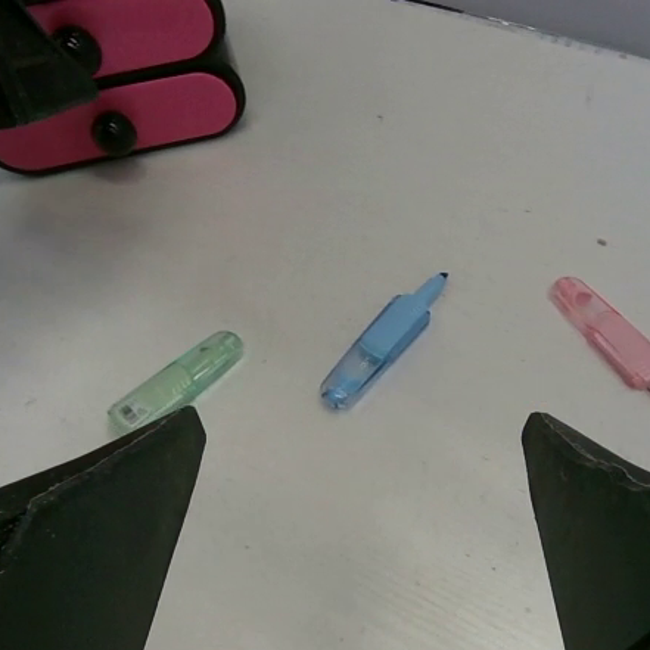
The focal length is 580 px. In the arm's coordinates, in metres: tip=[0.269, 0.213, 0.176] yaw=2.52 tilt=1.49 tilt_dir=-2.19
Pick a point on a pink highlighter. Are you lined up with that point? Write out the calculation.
Pink highlighter: at (641, 364)
Going straight down, the gripper lands at: (386, 581)
Gap right in the picture ≈ 0.146 m
Gap up in the picture ≈ 0.116 m
Picture right, in the arm's axes = (cos(yaw), sin(yaw)) = (cos(2.52), sin(2.52)) = (-0.813, 0.582)
Picture up, in the arm's axes = (-sin(yaw), cos(yaw)) = (-0.582, -0.813)
Move = gap right · picture right + gap up · picture up = 0.146 · (-0.813, 0.582) + 0.116 · (-0.582, -0.813) = (-0.186, -0.009) m
New position = tip + move = (0.269, 0.213) + (-0.186, -0.009) = (0.083, 0.204) m
Length of the move = √((-0.186)² + (-0.009)²) = 0.186 m
Lined up (within 0.02 m)? 0.186 ≥ 0.02, so no
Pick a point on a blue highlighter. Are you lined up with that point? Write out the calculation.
Blue highlighter: at (403, 320)
Going straight down, the gripper lands at: (386, 581)
Gap right in the picture ≈ 0.010 m
Gap up in the picture ≈ 0.146 m
Picture right, in the arm's axes = (cos(yaw), sin(yaw)) = (cos(2.52), sin(2.52)) = (-0.813, 0.582)
Picture up, in the arm's axes = (-sin(yaw), cos(yaw)) = (-0.582, -0.813)
Move = gap right · picture right + gap up · picture up = 0.010 · (-0.813, 0.582) + 0.146 · (-0.582, -0.813) = (-0.093, -0.113) m
New position = tip + move = (0.269, 0.213) + (-0.093, -0.113) = (0.176, 0.100) m
Length of the move = √((-0.093)² + (-0.113)²) = 0.146 m
Lined up (within 0.02 m)? 0.146 ≥ 0.02, so no
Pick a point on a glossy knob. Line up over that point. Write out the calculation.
Glossy knob: at (114, 131)
Going straight down, the gripper lands at: (386, 581)
Gap right in the picture ≈ -0.193 m
Gap up in the picture ≈ 0.293 m
Picture right, in the arm's axes = (cos(yaw), sin(yaw)) = (cos(2.52), sin(2.52)) = (-0.813, 0.582)
Picture up, in the arm's axes = (-sin(yaw), cos(yaw)) = (-0.582, -0.813)
Move = gap right · picture right + gap up · picture up = -0.193 · (-0.813, 0.582) + 0.293 · (-0.582, -0.813) = (-0.014, -0.351) m
New position = tip + move = (0.269, 0.213) + (-0.014, -0.351) = (0.255, -0.138) m
Length of the move = √((-0.014)² + (-0.351)²) = 0.351 m
Lined up already (within 0.02 m)? 0.351 ≥ 0.02, so no
